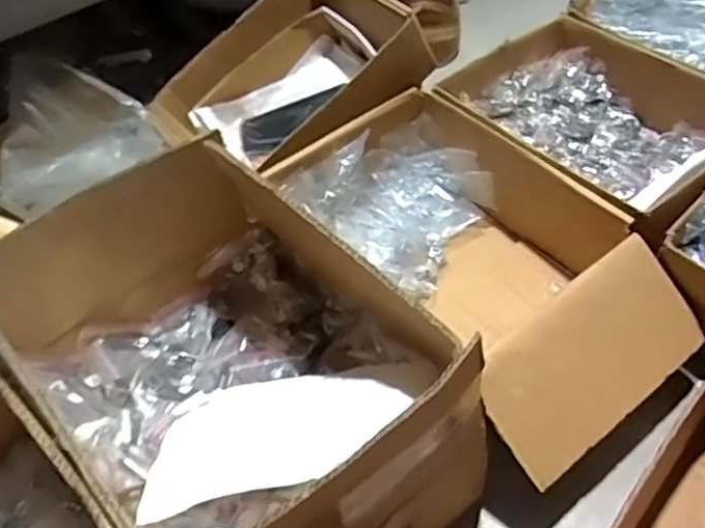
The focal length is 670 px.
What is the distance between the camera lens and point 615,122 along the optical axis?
0.86 metres

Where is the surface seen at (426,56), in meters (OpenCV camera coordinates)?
(0.089, -0.250, 0.802)

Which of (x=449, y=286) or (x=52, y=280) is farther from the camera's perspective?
(x=449, y=286)

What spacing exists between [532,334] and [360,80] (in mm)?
396

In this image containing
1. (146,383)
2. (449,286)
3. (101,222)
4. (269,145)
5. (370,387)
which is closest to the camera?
(370,387)

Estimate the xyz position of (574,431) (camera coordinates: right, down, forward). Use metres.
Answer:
(0.182, 0.137, 0.539)

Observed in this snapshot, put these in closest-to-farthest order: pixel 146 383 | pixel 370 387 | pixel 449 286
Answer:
pixel 370 387, pixel 146 383, pixel 449 286

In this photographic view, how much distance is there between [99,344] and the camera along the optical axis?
2.055 feet

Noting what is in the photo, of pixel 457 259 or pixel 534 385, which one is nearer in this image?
pixel 534 385

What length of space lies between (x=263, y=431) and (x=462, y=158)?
38.4 cm

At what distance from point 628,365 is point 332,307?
26.7 cm

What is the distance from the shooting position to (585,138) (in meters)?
0.84

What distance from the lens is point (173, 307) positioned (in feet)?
2.21

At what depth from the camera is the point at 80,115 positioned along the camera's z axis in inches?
31.15

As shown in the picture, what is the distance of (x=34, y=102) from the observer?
76.8 centimetres

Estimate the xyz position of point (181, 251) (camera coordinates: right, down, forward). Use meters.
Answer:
(-0.158, -0.012, 0.648)

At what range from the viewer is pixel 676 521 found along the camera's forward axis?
520 millimetres

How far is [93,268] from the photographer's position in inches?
23.47

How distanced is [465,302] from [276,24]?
0.49 metres

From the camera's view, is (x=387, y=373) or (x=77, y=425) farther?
(x=77, y=425)

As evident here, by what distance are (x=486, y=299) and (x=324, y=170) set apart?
0.749 feet

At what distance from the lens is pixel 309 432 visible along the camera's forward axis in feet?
1.69

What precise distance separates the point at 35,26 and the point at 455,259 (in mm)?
583
